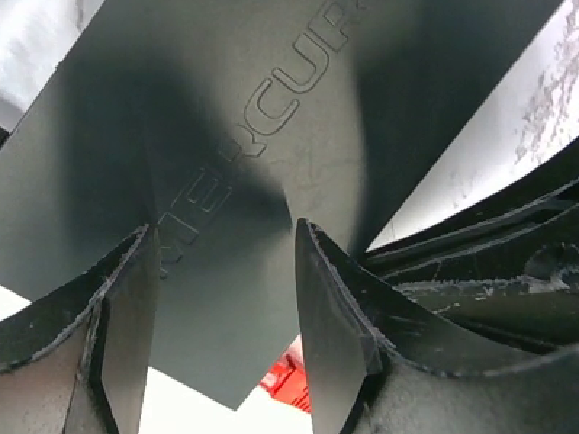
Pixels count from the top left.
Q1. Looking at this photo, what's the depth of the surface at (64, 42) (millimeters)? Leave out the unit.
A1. 149

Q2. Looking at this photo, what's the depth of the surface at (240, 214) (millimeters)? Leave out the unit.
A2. 155

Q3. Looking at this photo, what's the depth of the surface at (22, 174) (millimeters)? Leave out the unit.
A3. 134

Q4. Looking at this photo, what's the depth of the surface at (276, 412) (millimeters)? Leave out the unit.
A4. 214

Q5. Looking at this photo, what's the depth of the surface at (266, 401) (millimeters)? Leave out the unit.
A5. 211

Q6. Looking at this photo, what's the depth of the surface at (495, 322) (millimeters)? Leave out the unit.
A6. 146

